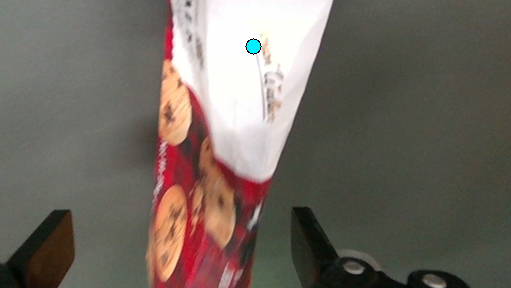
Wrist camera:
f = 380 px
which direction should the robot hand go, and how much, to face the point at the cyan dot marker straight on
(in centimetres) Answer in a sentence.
Move the gripper 2.5 centimeters right and 7.3 centimeters up.
